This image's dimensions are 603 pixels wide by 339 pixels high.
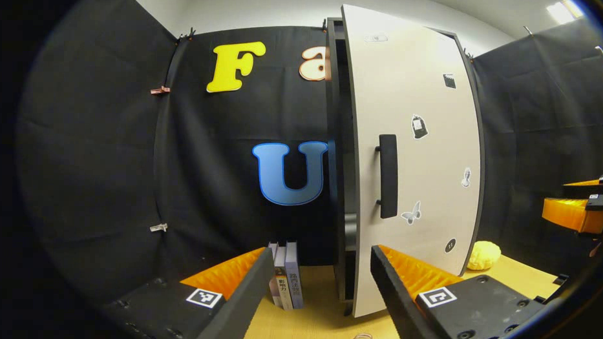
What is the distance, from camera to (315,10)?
849 mm

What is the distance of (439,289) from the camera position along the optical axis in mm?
64

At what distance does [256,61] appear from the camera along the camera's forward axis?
83.7 centimetres

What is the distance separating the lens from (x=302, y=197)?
2.782 feet

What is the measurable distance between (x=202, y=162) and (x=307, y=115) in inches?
20.36

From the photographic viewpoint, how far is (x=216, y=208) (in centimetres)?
84.9

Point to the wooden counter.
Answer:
[302,336]

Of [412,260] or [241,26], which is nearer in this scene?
[412,260]

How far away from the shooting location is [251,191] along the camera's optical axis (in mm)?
853

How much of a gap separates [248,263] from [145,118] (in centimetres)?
90.0

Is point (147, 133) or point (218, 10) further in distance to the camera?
point (218, 10)

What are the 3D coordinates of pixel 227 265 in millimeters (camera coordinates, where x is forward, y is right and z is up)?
(110, -47, -68)

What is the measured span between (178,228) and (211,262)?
249mm

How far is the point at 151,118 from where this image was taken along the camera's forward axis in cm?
71.8

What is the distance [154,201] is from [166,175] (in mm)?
149

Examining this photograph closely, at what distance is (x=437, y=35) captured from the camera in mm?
338

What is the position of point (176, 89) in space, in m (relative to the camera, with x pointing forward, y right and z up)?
(0.794, -0.619, 0.415)
